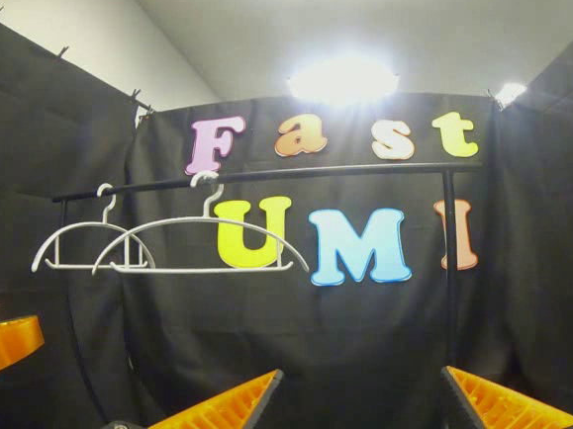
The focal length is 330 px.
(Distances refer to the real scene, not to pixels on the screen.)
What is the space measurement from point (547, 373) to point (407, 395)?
507 mm

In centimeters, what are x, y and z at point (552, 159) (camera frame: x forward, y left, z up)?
(73.8, -83.0, 22.2)

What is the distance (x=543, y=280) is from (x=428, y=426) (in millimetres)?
782

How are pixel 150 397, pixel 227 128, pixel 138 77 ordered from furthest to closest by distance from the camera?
1. pixel 138 77
2. pixel 227 128
3. pixel 150 397

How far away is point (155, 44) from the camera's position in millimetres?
2228

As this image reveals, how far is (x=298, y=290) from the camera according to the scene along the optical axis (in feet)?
3.511

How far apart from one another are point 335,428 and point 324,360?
0.317m

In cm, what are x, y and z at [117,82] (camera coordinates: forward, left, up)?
(191.8, 132.9, 109.2)

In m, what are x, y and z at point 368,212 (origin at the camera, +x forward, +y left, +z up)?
(1.132, -0.298, 0.011)

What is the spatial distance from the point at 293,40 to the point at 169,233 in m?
2.250

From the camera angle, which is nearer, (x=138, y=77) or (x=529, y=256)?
(x=529, y=256)

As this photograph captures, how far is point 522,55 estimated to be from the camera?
2018mm

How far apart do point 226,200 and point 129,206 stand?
1.613ft

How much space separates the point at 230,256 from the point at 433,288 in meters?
0.758

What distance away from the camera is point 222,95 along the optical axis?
3.512m

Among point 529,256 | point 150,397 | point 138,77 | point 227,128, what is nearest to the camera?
point 529,256

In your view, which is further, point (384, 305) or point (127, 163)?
point (127, 163)

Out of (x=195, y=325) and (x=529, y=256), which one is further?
(x=195, y=325)

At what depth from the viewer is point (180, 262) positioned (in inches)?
47.79

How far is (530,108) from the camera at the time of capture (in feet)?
2.854

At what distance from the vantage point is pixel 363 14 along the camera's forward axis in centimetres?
202.3

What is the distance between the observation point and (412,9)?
1.850 metres

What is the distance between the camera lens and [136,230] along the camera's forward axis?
0.487m
